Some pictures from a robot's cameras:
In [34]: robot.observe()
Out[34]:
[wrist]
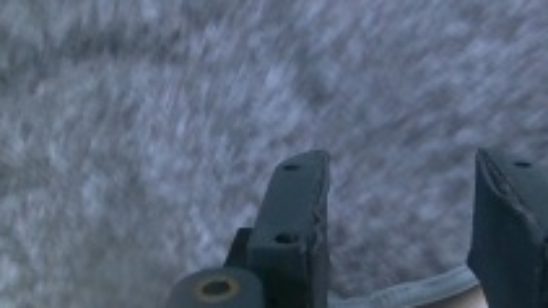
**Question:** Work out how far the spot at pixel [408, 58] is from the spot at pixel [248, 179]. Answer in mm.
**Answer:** 68

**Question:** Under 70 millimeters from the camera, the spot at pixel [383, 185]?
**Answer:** No.

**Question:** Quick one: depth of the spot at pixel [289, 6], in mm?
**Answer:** 221

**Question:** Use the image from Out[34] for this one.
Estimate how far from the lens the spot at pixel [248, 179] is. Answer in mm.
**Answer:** 176

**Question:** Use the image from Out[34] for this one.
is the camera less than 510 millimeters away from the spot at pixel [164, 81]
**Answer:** Yes.

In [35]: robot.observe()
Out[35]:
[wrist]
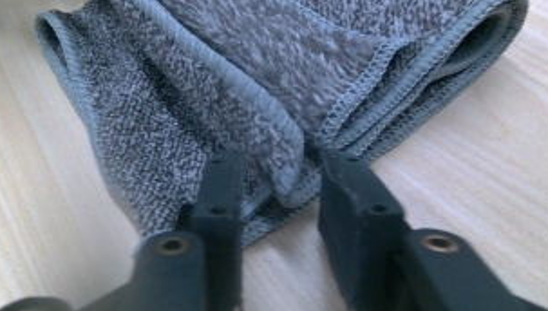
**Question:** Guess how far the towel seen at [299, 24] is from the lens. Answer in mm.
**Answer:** 122

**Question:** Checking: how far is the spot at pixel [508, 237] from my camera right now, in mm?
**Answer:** 111

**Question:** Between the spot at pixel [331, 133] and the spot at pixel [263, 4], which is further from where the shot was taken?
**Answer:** spot at pixel [263, 4]

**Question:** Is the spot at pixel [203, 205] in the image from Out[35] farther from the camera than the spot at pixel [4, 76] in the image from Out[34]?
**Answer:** No.

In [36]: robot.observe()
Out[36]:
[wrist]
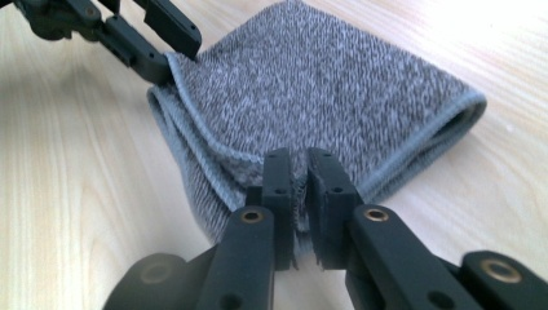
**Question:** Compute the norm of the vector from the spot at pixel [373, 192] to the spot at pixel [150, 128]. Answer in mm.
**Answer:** 148

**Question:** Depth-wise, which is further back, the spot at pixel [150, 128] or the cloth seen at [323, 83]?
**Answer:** spot at pixel [150, 128]

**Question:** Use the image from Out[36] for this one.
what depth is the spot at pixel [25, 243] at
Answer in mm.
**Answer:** 158

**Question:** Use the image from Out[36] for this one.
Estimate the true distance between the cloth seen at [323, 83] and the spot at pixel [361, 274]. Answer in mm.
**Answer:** 112

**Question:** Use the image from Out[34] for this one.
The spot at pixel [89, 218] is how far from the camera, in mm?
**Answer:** 185

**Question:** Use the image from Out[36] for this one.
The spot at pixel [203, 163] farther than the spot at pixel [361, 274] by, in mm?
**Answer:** 73

